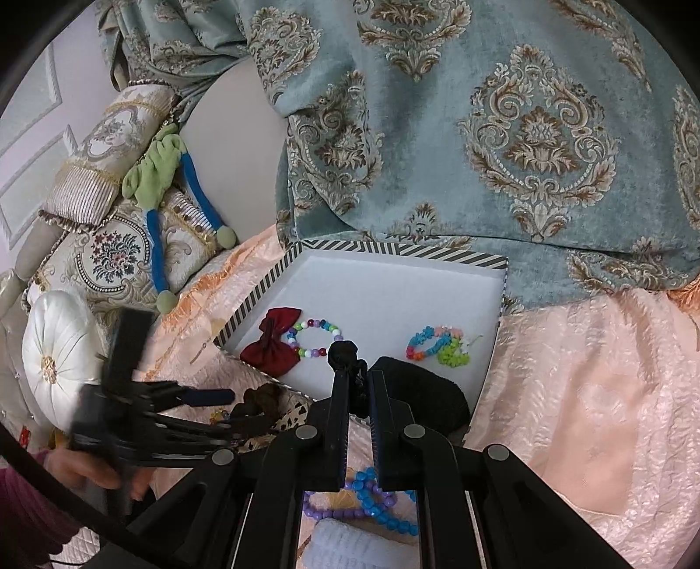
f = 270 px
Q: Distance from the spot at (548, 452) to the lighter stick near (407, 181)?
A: No lighter stick in view, so I can't say.
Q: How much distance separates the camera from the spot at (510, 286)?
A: 27.8 centimeters
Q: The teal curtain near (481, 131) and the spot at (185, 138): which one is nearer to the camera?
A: the teal curtain near (481, 131)
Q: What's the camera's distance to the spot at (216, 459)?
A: 5.7 centimeters
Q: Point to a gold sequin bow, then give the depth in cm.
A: This image doesn't seem to have a gold sequin bow in it.
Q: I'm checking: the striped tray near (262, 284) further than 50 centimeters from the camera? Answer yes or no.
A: no
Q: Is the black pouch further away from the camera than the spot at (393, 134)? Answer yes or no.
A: no
